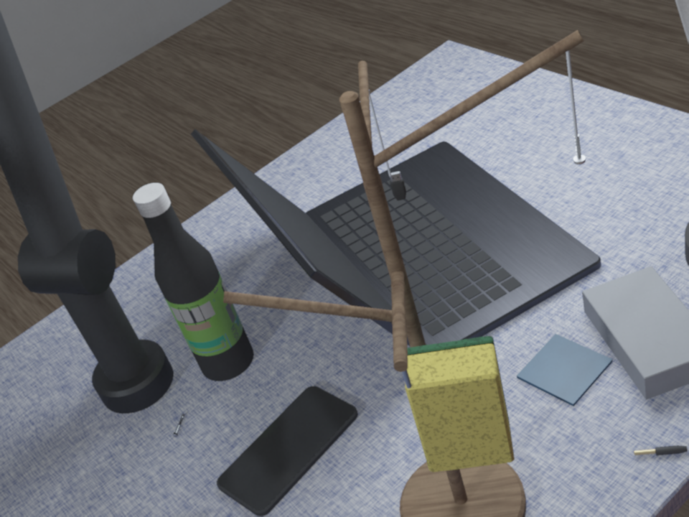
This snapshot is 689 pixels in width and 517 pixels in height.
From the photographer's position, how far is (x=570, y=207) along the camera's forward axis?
1078 millimetres

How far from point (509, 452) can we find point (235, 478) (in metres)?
0.350

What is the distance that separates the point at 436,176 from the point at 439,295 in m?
0.212

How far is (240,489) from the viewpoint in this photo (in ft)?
2.893

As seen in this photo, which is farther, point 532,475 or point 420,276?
point 420,276

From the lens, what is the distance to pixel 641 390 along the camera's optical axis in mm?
858

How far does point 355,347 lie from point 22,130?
0.394m

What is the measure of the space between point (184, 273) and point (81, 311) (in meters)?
0.109

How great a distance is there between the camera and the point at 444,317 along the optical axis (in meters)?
0.978

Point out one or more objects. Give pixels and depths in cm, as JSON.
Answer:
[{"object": "plug", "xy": [663, 450], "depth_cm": 80.6}, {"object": "laptop", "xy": [442, 237], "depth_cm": 107.4}]

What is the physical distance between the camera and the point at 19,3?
3182 millimetres

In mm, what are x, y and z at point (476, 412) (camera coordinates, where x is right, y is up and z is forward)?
(83, -97, 599)

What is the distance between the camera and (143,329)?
1.101 metres

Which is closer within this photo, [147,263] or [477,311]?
[477,311]

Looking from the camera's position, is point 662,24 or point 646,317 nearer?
point 646,317

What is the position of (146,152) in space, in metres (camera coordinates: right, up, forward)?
(-0.623, 0.332, 2.984)

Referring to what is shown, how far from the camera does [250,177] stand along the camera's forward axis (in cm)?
104.0

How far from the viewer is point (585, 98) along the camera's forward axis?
123.2cm
